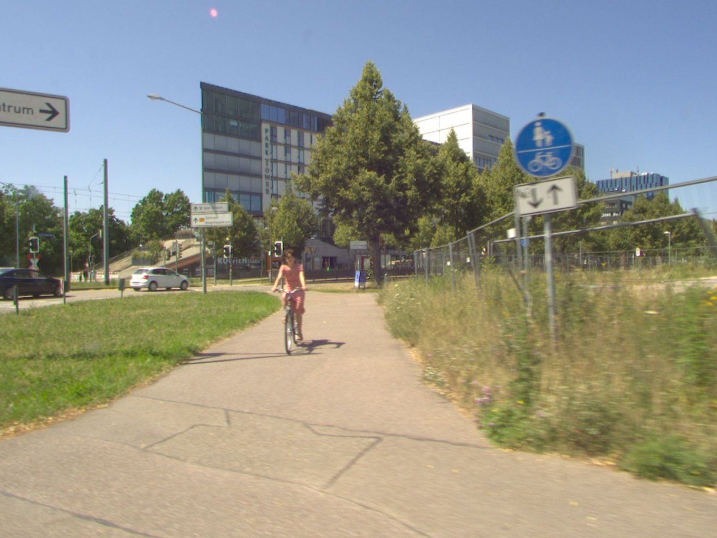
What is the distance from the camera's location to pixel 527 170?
5596mm

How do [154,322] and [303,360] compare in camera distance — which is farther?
[154,322]

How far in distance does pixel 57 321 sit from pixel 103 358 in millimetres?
6511

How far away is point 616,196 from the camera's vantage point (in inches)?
176

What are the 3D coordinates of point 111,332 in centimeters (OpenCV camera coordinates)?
(-509, 126, 1061)

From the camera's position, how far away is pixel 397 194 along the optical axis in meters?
32.1

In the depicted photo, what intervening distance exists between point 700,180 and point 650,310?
125 centimetres

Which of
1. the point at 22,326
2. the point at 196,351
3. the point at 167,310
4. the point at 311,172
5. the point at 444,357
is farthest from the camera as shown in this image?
the point at 311,172

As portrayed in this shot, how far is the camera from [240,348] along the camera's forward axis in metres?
9.65

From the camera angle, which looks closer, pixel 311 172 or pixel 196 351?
pixel 196 351

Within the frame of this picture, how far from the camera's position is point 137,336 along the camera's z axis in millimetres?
10381

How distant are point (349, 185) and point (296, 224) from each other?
142 feet

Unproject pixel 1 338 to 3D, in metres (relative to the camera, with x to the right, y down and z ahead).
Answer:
(-6.70, 1.26, 9.65)

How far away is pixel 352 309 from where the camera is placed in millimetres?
17639

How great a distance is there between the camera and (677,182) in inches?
155

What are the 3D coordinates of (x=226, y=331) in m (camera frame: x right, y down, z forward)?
(-3.15, 1.43, 12.33)

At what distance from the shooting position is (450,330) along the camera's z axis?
7.39m

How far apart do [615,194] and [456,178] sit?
37.8 metres

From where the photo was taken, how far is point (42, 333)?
10449 mm

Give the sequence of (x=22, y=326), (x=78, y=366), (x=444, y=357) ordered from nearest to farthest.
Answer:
(x=444, y=357) < (x=78, y=366) < (x=22, y=326)

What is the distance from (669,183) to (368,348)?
19.0 ft

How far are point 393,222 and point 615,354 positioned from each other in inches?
1155

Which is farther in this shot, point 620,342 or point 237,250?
point 237,250
